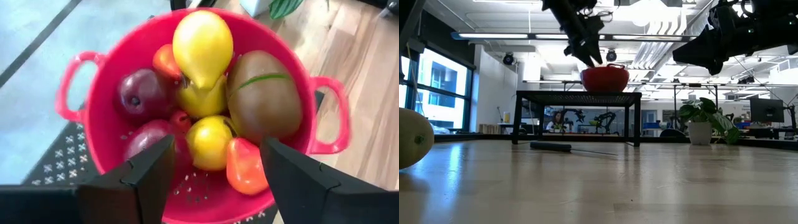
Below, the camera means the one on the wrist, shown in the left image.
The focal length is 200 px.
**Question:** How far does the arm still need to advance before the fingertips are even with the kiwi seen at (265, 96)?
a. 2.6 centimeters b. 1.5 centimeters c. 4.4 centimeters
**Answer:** a.

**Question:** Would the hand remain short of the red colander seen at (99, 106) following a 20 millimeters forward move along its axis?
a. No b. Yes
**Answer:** b.

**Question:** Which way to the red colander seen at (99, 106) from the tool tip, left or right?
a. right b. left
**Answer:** b.

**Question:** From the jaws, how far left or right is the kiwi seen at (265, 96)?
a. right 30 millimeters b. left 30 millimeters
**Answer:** a.

